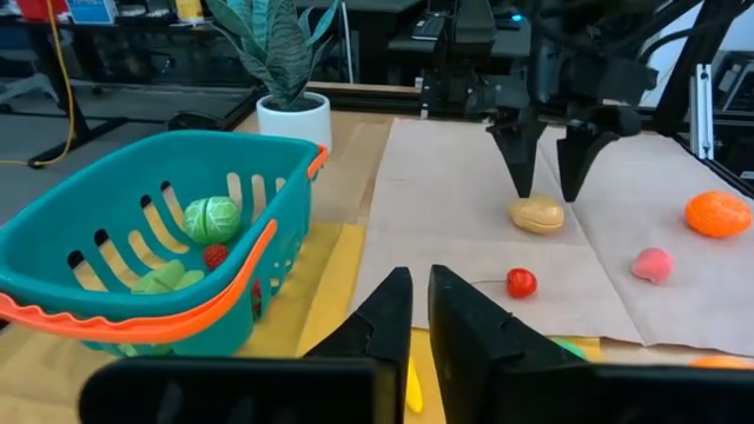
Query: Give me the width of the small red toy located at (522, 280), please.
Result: 0.024 m
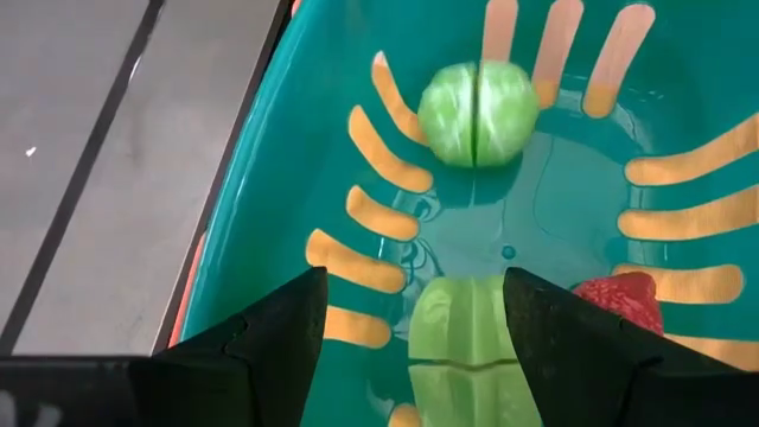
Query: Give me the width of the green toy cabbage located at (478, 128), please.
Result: 0.051 m
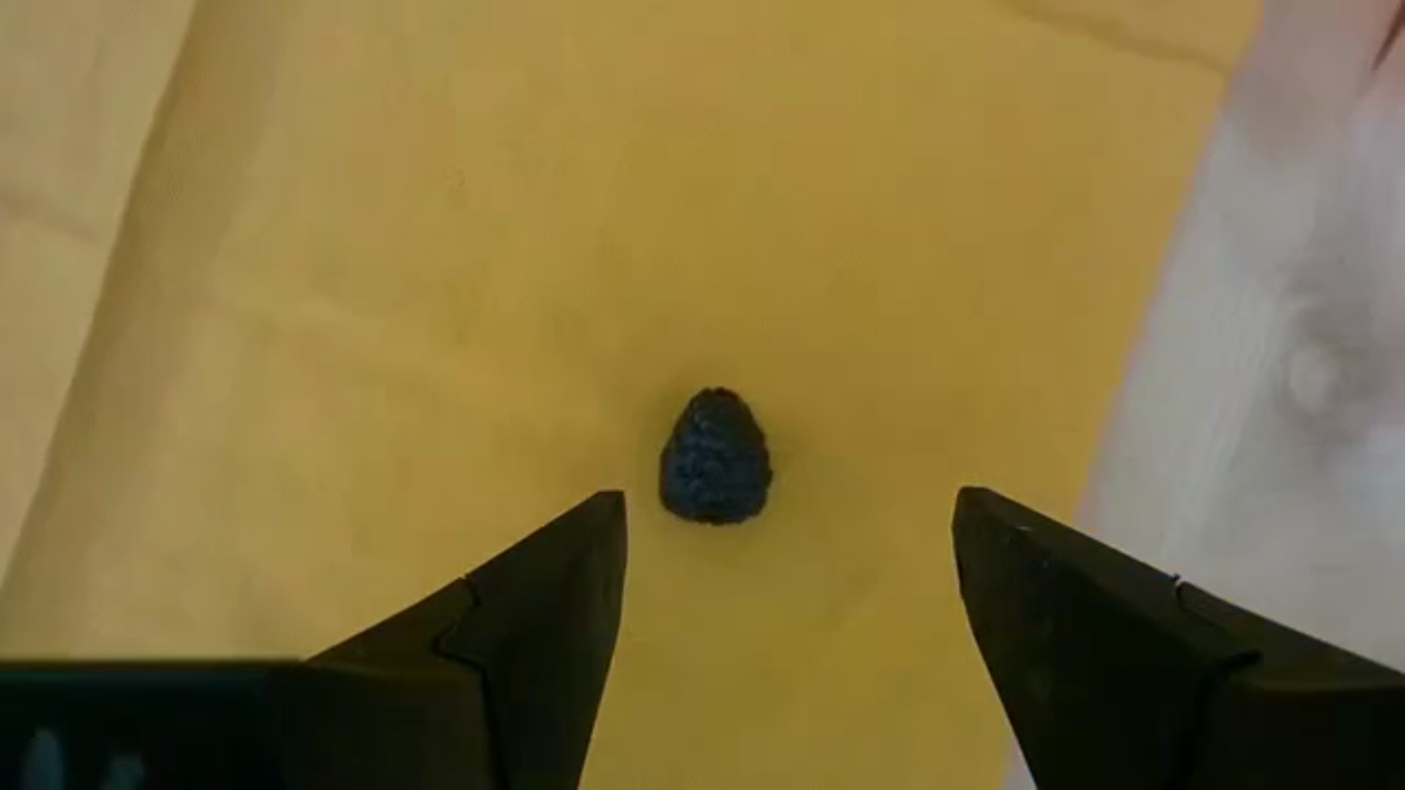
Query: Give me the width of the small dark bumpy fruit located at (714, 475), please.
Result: 0.022 m
